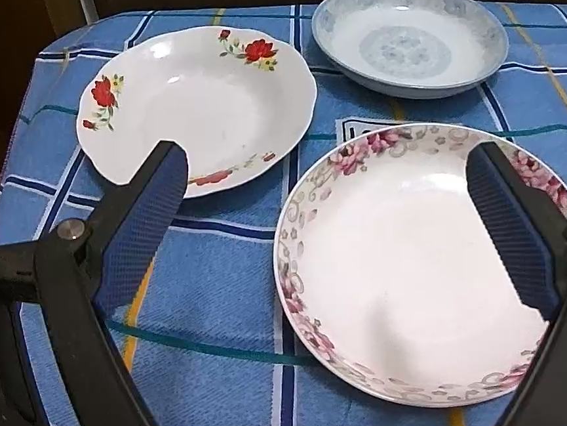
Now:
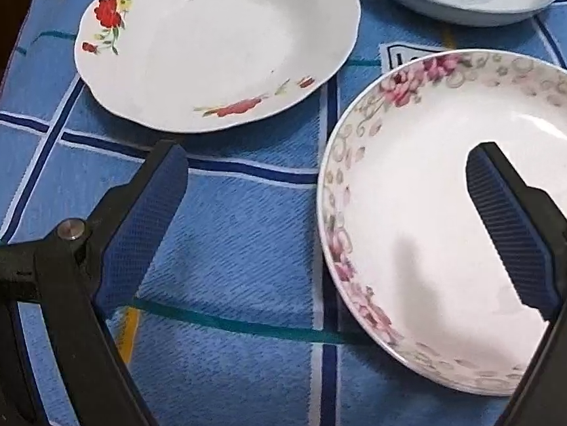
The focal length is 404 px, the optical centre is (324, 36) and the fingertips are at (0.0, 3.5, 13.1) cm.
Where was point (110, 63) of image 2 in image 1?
[106, 137]
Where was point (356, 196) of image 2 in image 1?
[309, 249]
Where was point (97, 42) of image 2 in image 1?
[95, 119]
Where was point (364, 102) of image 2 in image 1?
[314, 173]
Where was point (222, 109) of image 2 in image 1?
[201, 179]
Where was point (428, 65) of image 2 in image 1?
[371, 140]
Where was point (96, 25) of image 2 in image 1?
[94, 104]
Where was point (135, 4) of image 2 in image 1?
[126, 85]
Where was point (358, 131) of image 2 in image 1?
[310, 197]
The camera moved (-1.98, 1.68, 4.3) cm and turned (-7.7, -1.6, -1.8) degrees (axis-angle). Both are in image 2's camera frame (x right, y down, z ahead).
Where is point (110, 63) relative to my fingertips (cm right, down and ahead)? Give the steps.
Match in image 1: (106, 137)
Lens distortion: too large to triangulate
Depth ≈ 21.5 cm
Right of the camera ≈ -12.7 cm
Down from the camera ≈ 1.6 cm
From the fingertips = (right, down, depth) - fingertips = (-12.7, 1.6, 21.5) - (0.0, 3.5, 13.1) = (-12.7, -1.9, 8.4) cm
Between the fingers? no
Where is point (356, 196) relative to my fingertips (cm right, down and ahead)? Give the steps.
Match in image 1: (309, 249)
Lens distortion: too large to triangulate
Depth ≈ 16.7 cm
Right of the camera ≈ 1.4 cm
Down from the camera ≈ 7.0 cm
From the fingertips = (right, down, depth) - fingertips = (1.4, 7.0, 16.7) - (0.0, 3.5, 13.1) = (1.4, 3.5, 3.6) cm
Between the fingers? no
